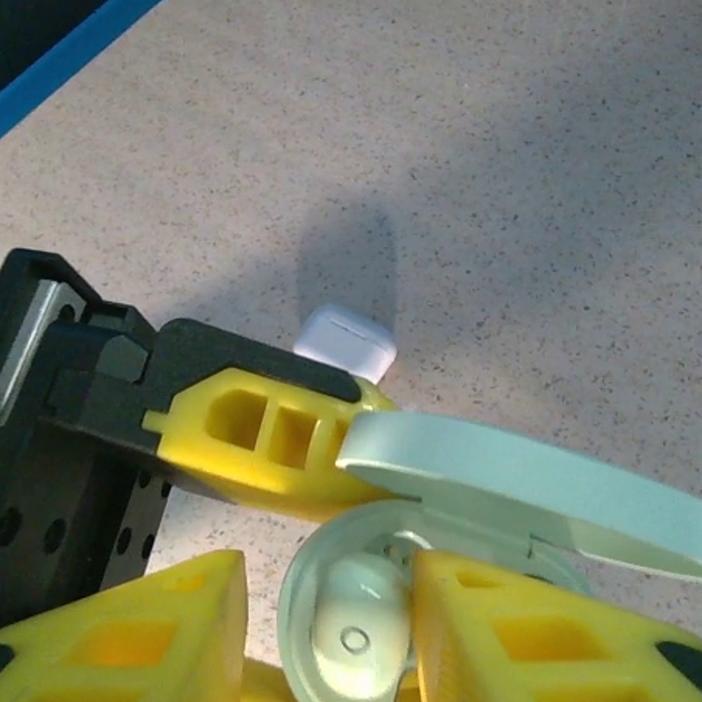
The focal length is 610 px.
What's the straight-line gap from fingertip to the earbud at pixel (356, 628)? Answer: The Euclidean distance from the gripper fingertips to the earbud at pixel (356, 628) is 0.3 in.
